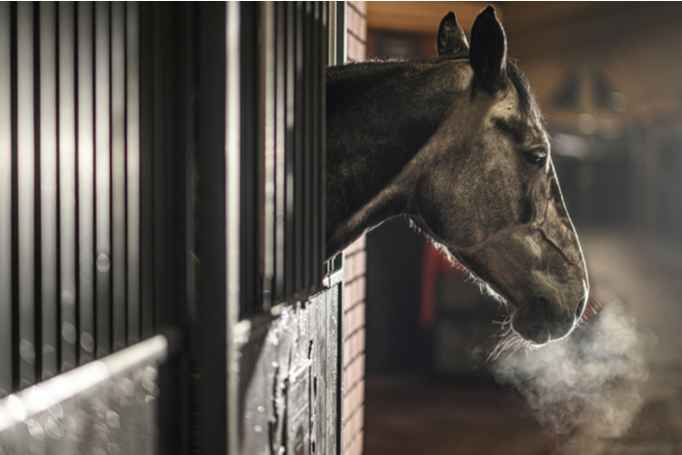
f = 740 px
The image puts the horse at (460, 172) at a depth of 5.3ft.
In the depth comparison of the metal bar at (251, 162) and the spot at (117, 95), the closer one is the spot at (117, 95).
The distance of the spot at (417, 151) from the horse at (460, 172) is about 0.3ft.
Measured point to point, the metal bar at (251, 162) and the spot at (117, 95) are 0.8ft apart.
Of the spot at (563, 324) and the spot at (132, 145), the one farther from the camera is the spot at (563, 324).
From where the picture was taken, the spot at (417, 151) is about 5.3ft away.
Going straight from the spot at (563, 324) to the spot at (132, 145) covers 3.7ft.
